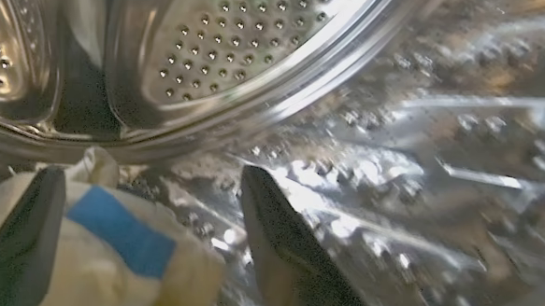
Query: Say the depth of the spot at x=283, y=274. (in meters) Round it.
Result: about 0.09 m
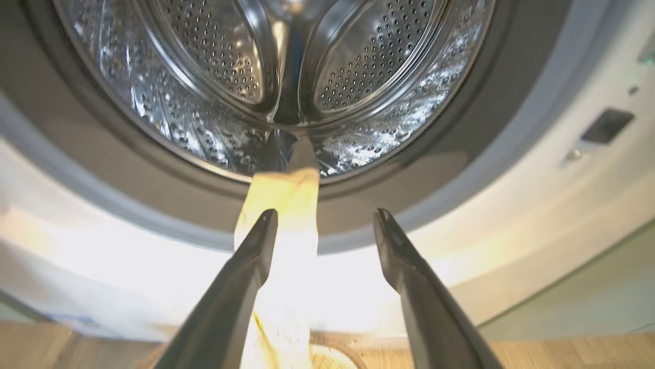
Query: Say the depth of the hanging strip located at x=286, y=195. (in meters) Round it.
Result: about 0.24 m
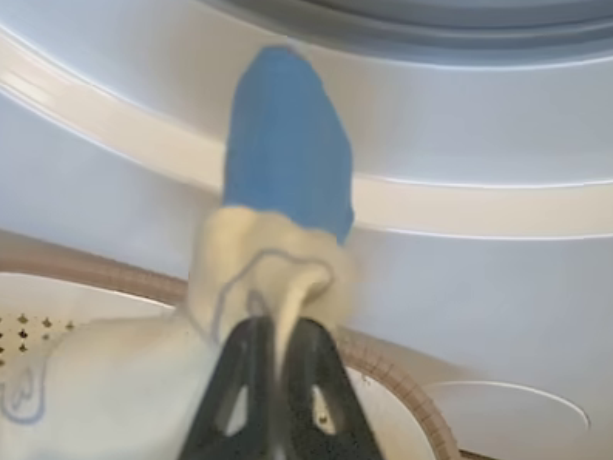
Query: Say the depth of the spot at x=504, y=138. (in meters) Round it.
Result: about 0.28 m
